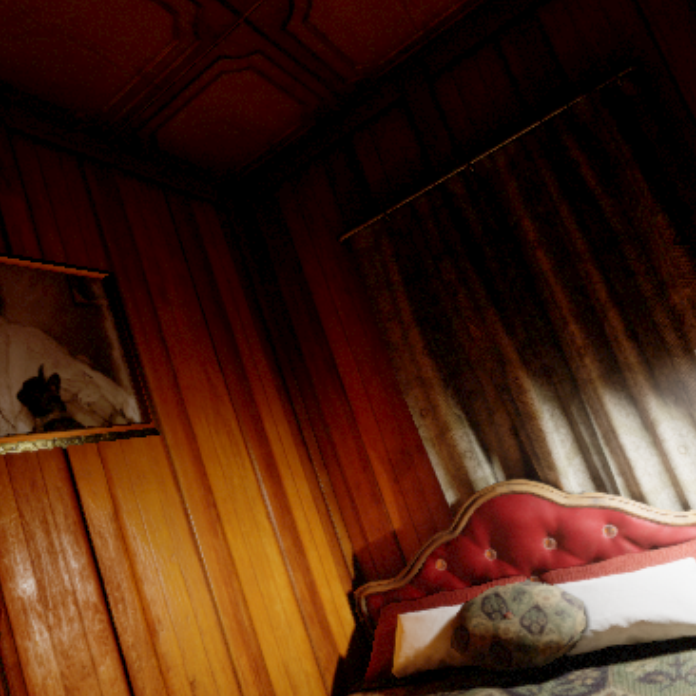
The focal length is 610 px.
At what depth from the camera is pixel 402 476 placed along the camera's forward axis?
2795mm

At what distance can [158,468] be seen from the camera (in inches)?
80.1

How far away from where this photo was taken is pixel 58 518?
1629 mm

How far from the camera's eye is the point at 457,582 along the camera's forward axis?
97.6 inches

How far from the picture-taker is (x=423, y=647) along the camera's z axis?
2139 millimetres

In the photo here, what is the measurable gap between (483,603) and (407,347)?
110cm

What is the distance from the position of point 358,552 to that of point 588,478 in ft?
3.65

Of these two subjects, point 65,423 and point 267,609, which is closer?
point 65,423

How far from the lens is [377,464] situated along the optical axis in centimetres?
285

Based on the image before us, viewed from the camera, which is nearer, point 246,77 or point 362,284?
point 246,77

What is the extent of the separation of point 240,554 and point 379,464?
87 cm

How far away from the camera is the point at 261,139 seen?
9.71 ft

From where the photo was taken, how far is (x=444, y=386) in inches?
104

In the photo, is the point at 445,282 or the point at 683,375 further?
the point at 445,282

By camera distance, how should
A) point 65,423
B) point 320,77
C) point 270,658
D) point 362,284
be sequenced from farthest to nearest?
point 362,284 > point 320,77 > point 270,658 > point 65,423

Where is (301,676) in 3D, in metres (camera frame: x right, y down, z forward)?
(-0.18, 1.26, 2.22)

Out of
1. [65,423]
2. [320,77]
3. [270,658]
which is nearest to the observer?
[65,423]

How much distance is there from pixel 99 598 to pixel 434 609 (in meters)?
1.24

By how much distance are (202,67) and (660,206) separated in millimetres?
1718

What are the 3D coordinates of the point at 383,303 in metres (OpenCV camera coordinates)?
(0.14, -0.18, 2.75)

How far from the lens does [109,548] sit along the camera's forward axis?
1731 millimetres

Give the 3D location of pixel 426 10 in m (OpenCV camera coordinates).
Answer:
(0.29, -1.31, 2.59)

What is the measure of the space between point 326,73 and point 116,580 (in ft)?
7.13
